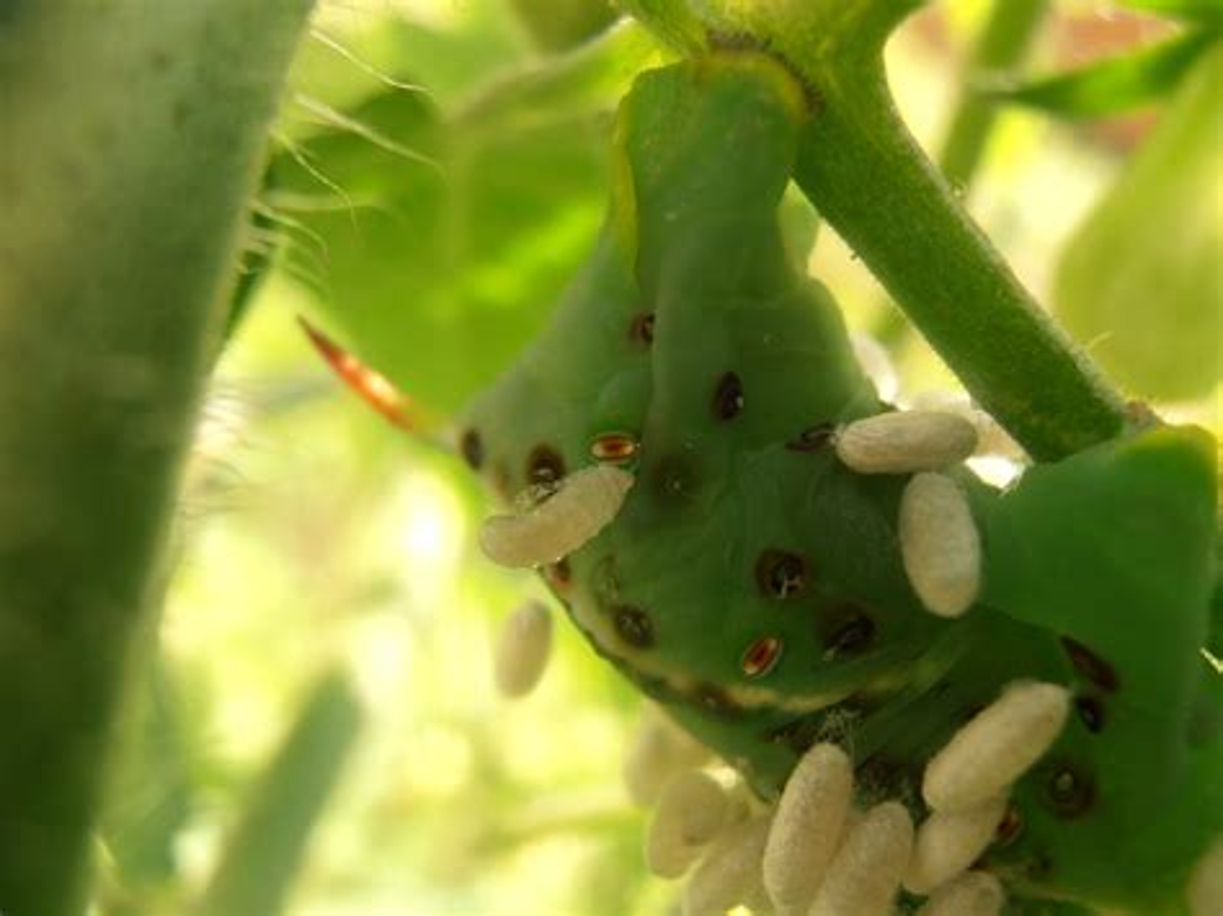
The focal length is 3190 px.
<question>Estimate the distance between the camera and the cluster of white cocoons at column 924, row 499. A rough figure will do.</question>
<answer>approximately 7 cm</answer>
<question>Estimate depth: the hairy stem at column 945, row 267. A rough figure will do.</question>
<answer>approximately 7 cm</answer>
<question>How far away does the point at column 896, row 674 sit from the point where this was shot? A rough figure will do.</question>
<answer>approximately 8 cm</answer>
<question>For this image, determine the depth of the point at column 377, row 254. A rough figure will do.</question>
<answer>approximately 11 cm</answer>
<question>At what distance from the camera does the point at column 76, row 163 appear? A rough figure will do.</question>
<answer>approximately 7 cm</answer>
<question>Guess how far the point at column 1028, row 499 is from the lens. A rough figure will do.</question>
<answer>approximately 7 cm</answer>
